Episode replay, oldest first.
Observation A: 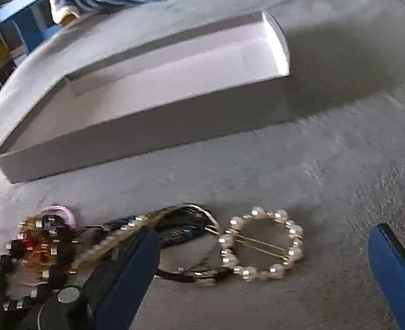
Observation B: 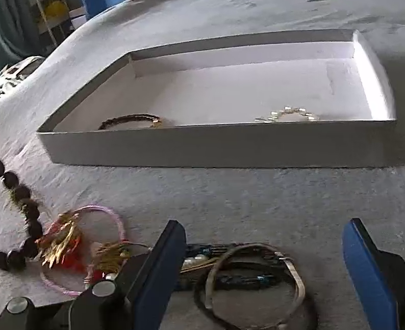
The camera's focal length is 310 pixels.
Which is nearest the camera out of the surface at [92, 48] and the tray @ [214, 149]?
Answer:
Should be the tray @ [214, 149].
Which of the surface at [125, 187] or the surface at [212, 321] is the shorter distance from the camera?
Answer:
Pretty sure it's the surface at [212, 321].
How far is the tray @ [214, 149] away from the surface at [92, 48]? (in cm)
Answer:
About 54.5cm apart.
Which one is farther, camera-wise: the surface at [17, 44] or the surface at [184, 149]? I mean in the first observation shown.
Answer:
The surface at [17, 44] is the more distant one.
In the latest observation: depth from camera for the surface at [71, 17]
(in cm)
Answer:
Somewhere near 196.7cm.
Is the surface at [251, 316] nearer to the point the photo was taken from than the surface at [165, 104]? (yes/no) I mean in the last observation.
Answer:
Yes
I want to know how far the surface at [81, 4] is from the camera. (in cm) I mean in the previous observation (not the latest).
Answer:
Roughly 101.1cm.
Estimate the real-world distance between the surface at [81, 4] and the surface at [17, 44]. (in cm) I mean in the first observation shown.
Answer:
My estimate is 130.0cm.
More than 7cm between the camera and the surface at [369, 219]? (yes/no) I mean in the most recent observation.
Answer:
Yes
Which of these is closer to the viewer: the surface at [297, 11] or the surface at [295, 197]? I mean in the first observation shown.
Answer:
The surface at [295, 197], by the look of it.
